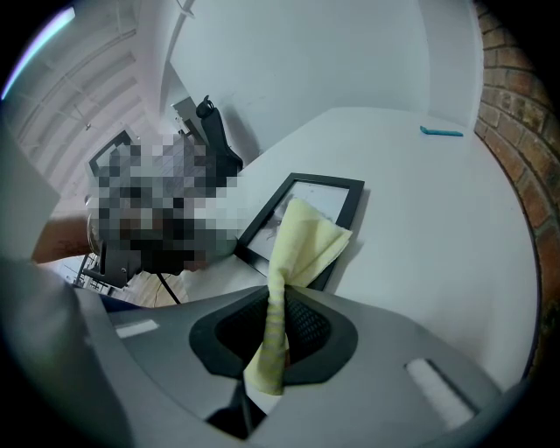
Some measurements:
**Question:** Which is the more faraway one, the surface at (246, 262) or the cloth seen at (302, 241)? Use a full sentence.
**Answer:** Between the cloth seen at (302, 241) and the surface at (246, 262), the one that lies farther from the camera is the surface at (246, 262).

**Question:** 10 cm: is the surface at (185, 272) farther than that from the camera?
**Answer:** Yes.

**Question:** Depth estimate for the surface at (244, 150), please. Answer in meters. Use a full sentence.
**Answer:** The camera sees the surface at (244, 150) at a depth of 1.574 m.

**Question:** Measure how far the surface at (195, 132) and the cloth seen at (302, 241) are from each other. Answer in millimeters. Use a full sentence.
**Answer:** The distance separating the surface at (195, 132) and the cloth seen at (302, 241) is roughly 3621 mm.

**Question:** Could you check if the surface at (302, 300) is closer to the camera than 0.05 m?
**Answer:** No.

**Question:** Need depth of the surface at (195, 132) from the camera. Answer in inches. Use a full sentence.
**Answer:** The range from the camera to the surface at (195, 132) is 94.4 in.

